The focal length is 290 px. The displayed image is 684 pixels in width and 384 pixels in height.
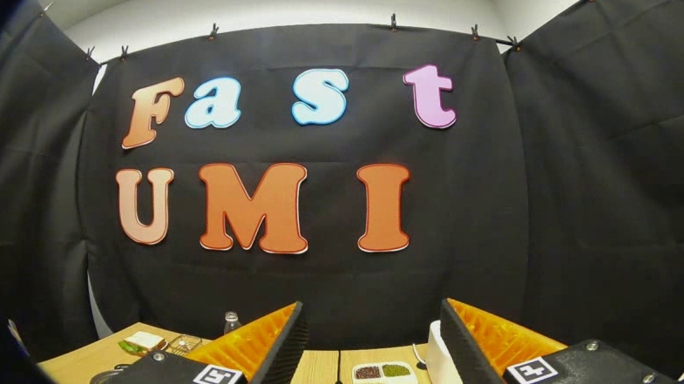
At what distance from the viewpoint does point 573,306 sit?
1.972 ft

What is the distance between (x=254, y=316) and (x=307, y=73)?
98.6 centimetres

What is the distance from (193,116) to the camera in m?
0.895

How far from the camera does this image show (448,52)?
0.964 m

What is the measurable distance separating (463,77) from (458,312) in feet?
3.658

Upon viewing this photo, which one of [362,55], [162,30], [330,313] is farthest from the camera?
[162,30]

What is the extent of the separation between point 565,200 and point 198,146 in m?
1.291

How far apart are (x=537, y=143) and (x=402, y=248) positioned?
692 mm

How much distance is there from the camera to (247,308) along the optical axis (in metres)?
0.840

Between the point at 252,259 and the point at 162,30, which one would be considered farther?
the point at 162,30

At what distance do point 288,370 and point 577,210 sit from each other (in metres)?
0.972

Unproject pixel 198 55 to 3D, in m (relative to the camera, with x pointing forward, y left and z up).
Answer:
(0.931, 0.627, 0.641)

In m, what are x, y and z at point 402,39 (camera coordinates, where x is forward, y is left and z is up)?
(0.969, -0.237, 0.711)

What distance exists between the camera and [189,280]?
839mm

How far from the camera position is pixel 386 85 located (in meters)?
0.932

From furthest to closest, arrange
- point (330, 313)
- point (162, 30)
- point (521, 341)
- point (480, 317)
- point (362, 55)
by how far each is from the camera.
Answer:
1. point (162, 30)
2. point (362, 55)
3. point (330, 313)
4. point (480, 317)
5. point (521, 341)

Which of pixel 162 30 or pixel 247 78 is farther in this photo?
pixel 162 30

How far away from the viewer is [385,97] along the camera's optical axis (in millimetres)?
925

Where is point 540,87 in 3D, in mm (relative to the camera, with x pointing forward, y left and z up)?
(819, -774, 467)

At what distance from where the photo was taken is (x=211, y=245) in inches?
33.48

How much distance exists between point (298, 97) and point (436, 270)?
0.826 metres

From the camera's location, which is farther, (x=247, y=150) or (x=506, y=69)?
(x=506, y=69)

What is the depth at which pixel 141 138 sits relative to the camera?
0.876m
